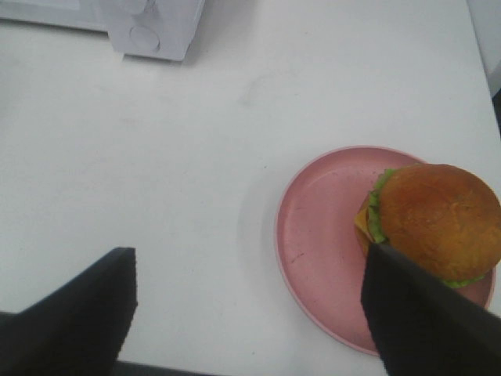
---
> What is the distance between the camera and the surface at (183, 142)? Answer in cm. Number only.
46.4
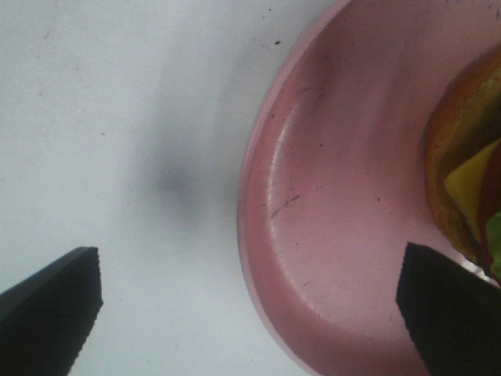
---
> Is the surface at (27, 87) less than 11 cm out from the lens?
no
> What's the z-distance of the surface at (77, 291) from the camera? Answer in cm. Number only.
10.3
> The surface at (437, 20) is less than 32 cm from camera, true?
yes
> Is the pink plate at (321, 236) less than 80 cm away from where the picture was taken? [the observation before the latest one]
yes
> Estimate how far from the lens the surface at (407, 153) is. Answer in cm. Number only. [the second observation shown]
18.1
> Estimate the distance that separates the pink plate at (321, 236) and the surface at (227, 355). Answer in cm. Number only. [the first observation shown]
14.4
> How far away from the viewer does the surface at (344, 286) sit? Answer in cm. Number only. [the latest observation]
19.6
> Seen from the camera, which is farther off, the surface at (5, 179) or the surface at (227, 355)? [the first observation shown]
surface at (5, 179)
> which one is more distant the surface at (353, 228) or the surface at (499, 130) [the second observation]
surface at (353, 228)
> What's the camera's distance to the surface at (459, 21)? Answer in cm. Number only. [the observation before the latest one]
59.7
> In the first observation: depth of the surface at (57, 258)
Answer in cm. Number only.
38.8
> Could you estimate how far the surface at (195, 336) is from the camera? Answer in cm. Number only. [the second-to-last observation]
35.5
